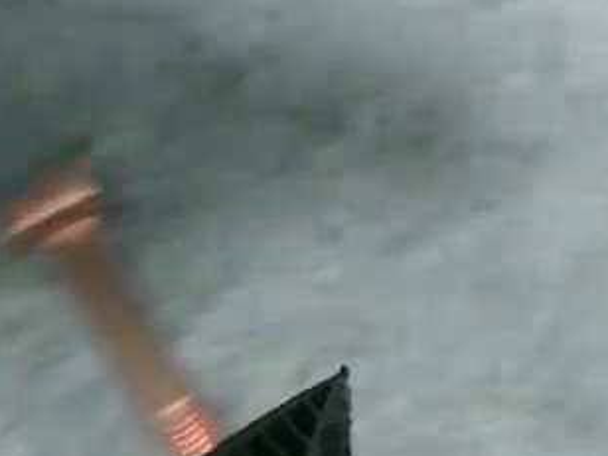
How far is the spot at (348, 200) from where the picture was taken?
a) 102 mm
b) 318 mm
c) 561 mm
d) 180 mm
d
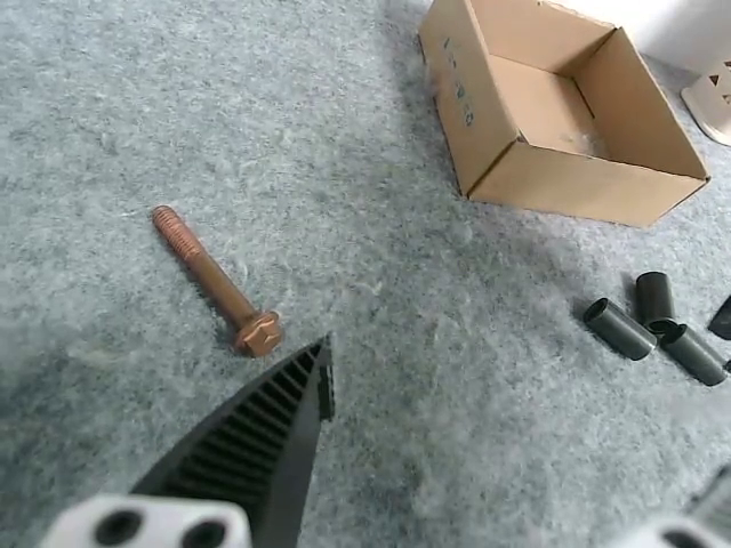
How far is the spot at (118, 284) from where the picture was taken?
a) 130 mm
b) 195 mm
b
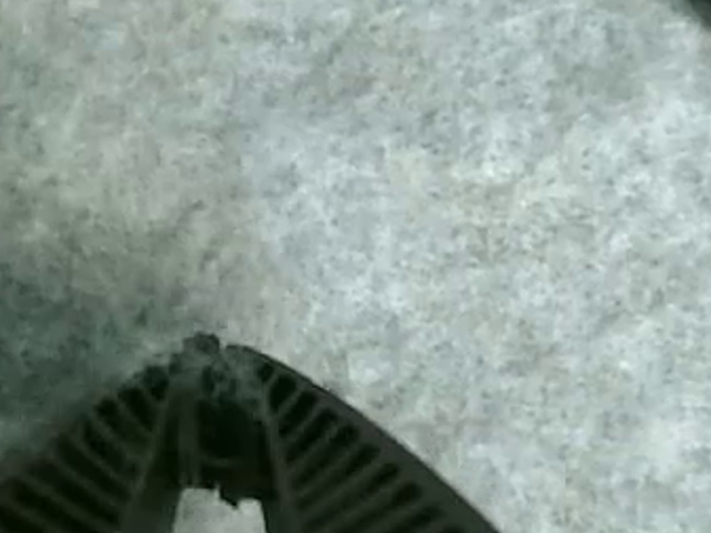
How far is the spot at (574, 47) from where the picture was taken?
a) 140 mm
b) 99 mm
c) 196 mm
a
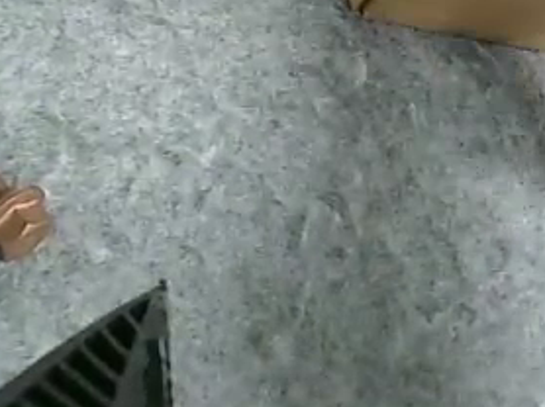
How far is the spot at (283, 179) from where the picture was taken?
a) 410 mm
b) 651 mm
c) 258 mm
c
